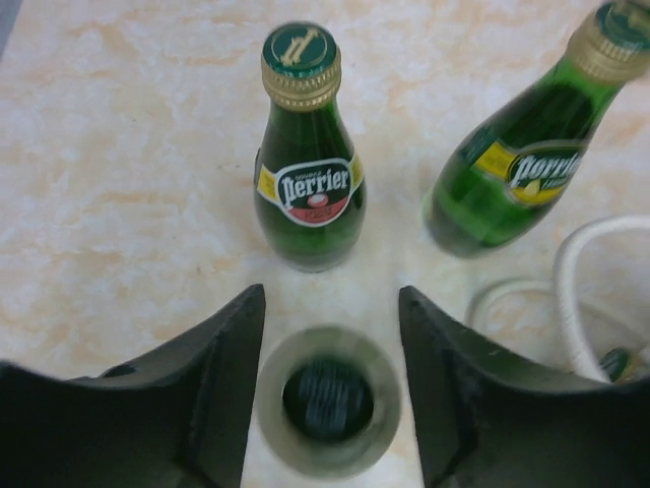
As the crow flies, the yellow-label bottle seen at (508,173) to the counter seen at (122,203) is 282 mm.
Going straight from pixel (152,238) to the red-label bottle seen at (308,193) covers 177 mm.
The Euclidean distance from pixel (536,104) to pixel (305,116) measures 104 mm.
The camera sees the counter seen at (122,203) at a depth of 316 mm.
